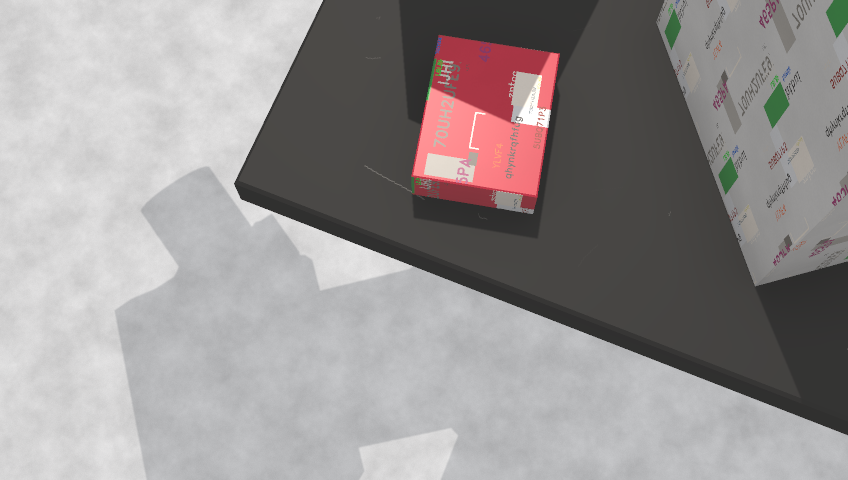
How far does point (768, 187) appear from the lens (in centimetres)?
55.1

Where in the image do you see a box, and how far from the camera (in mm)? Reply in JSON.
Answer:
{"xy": [485, 124], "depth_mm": 603}

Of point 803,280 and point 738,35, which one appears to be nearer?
point 738,35

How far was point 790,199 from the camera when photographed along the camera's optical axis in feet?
1.735

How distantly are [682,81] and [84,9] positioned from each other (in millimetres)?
1258

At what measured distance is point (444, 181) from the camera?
1.950 feet

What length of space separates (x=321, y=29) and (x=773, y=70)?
25.7 cm

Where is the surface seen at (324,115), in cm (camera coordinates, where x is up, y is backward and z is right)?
(6.8, -63.5, -5.4)

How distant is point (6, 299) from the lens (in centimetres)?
155.8

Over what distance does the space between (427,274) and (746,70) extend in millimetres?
1043

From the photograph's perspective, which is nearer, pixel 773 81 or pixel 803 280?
pixel 773 81

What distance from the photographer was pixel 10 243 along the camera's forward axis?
1582mm

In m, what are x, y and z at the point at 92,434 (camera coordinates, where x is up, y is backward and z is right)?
(-0.251, -1.502, -0.428)

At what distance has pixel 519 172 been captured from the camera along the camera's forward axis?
595 mm

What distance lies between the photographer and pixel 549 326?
154.3 centimetres

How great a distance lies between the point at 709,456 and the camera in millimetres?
1490

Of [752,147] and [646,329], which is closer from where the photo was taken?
[752,147]

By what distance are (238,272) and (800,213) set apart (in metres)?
1.128
